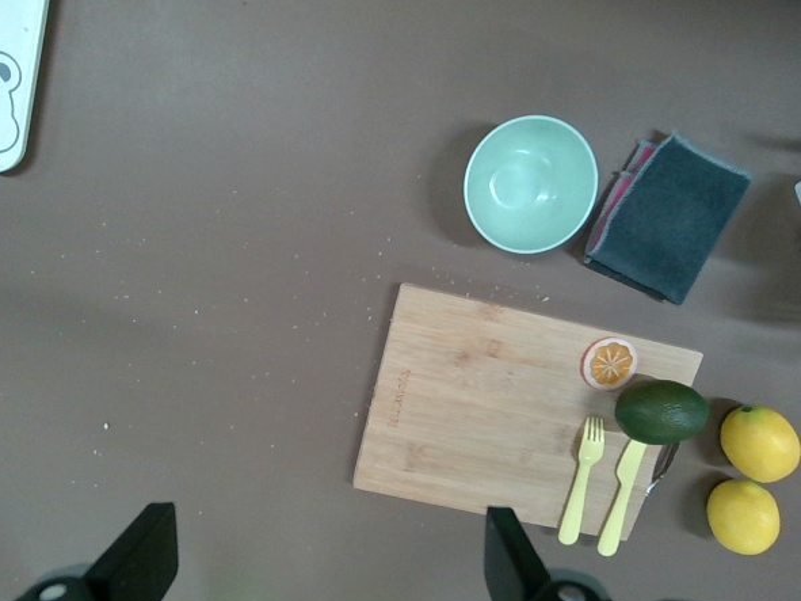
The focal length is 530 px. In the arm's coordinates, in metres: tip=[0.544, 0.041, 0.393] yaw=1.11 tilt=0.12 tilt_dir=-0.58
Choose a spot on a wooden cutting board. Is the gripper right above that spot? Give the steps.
Wooden cutting board: at (483, 400)
Going straight down, the gripper lands at: (361, 296)
Offset right in the image ≈ 0.128 m
Offset up in the image ≈ -0.113 m
Image right, in the arm's axes = (cos(yaw), sin(yaw)) = (cos(1.11), sin(1.11)) = (0.445, 0.896)
Image up, in the arm's axes = (-sin(yaw), cos(yaw)) = (-0.896, 0.445)
Move = offset right × image right + offset up × image up = 0.128 × (0.445, 0.896) + (-0.113) × (-0.896, 0.445) = (0.158, 0.064) m
New position = tip + move = (0.544, 0.041) + (0.158, 0.064) = (0.702, 0.105) m
Length of the move = √(0.158² + 0.064²) = 0.170 m
Lined up (within 0.02 m)? 0.170 ≥ 0.02, so no
